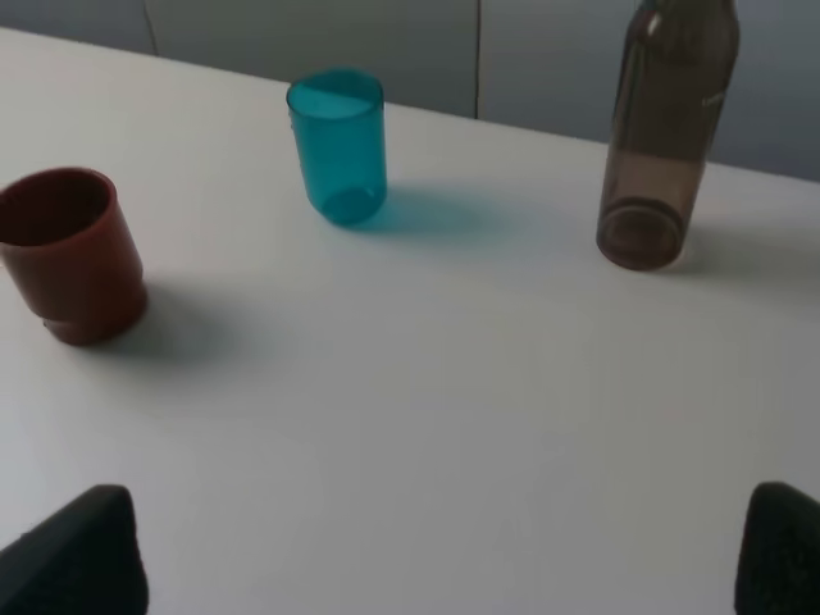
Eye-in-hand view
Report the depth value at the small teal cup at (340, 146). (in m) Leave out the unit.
0.479
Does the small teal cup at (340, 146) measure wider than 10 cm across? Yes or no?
no
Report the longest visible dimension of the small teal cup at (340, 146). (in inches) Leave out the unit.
3.9
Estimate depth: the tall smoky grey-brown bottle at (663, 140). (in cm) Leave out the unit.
42.2
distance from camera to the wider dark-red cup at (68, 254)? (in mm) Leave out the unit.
403
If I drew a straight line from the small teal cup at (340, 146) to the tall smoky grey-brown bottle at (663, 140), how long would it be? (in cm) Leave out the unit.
18.8
